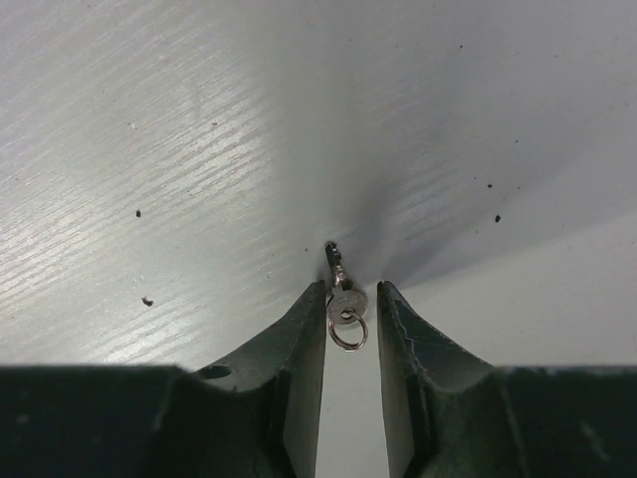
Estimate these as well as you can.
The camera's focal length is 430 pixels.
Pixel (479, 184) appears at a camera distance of thirteen centimetres.
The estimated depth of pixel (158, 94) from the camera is eleven centimetres.
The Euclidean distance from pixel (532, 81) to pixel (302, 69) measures six centimetres.
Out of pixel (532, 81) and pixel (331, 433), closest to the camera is pixel (532, 81).
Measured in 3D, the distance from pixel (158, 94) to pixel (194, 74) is one centimetre.
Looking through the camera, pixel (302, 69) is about eleven centimetres away.
